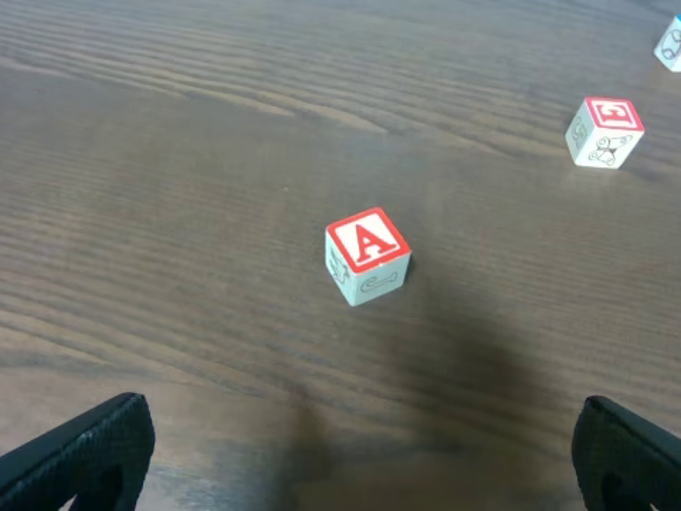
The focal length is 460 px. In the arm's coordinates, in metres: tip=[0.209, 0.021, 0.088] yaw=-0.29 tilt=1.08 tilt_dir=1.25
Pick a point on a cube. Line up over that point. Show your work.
Cube: at (366, 249)
Where the gripper would land: (337, 495)
Error right in the image ≈ 0.008 m
Error up in the image ≈ 0.095 m
Image right, in the arm's axes = (cos(yaw), sin(yaw)) = (cos(-0.29), sin(-0.29)) = (0.958, -0.286)
Image up, in the arm's axes = (-sin(yaw), cos(yaw)) = (0.286, 0.958)
Move = error right × image right + error up × image up = 0.008 × (0.958, -0.286) + 0.095 × (0.286, 0.958) = (0.035, 0.089) m
Goal = tip + move = (0.209, 0.021) + (0.035, 0.089) = (0.244, 0.110) m
Length of the move = √(0.035² + 0.089²) = 0.096 m
Lined up before moving (within 0.02 m)? 0.096 ≥ 0.02, so no
